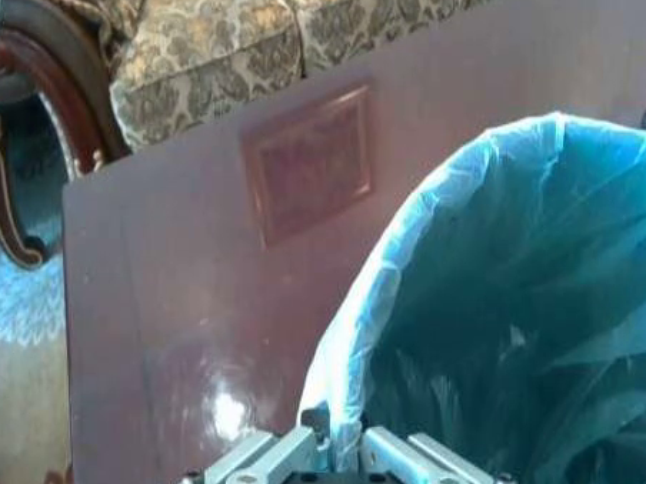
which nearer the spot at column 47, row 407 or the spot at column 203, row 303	The spot at column 203, row 303
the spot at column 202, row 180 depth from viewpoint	82 cm
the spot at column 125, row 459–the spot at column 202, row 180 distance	40 cm
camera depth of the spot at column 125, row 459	52 cm
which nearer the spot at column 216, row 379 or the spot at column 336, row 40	The spot at column 216, row 379
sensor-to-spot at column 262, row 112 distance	92 cm
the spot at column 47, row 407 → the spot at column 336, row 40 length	108 cm
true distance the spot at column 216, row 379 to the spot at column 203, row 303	11 cm
